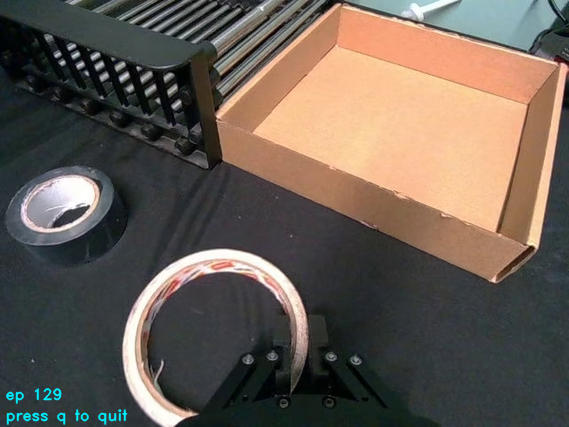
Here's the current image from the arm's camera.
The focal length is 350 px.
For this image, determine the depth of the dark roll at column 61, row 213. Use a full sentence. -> Measured from the camera, the dark roll at column 61, row 213 is 22.9 cm away.
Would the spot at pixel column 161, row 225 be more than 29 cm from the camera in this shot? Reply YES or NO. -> NO
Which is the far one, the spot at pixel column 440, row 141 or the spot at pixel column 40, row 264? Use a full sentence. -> Of the two, the spot at pixel column 440, row 141 and the spot at pixel column 40, row 264, the farther is the spot at pixel column 440, row 141.
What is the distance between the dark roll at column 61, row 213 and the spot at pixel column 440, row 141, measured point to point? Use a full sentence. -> The segment joining the dark roll at column 61, row 213 and the spot at pixel column 440, row 141 has a length of 28.0 cm.
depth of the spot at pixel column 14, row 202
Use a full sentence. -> The z-distance from the camera to the spot at pixel column 14, row 202 is 20.2 cm.
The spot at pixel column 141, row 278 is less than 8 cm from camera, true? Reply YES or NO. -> NO
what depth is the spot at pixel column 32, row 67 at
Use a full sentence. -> The spot at pixel column 32, row 67 is at a depth of 29.5 cm.
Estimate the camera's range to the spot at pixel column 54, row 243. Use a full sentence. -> The spot at pixel column 54, row 243 is at a depth of 18.7 cm.
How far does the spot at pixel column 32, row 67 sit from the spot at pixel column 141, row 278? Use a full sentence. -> The spot at pixel column 141, row 278 and the spot at pixel column 32, row 67 are 23.0 cm apart.
